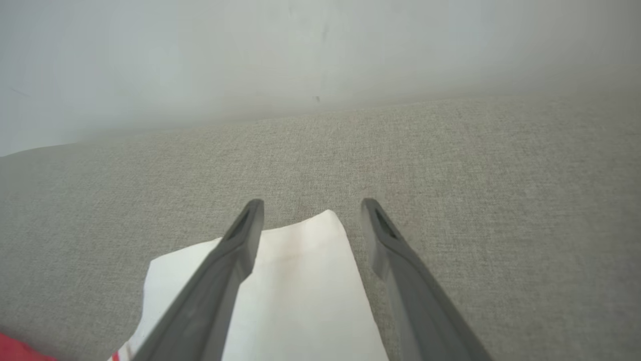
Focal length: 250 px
Q1. Camera distance of the surface at (212, 285)? No need to be exact. Don't use digits.
A1. six centimetres

Q2. Is it the case that the surface at (182, 315) lies farther from the camera than the surface at (592, 227)?
A2. nope

Q3. what is distance of the surface at (586, 347) to the camera
No need to be exact. Don't use digits.
A3. twelve centimetres

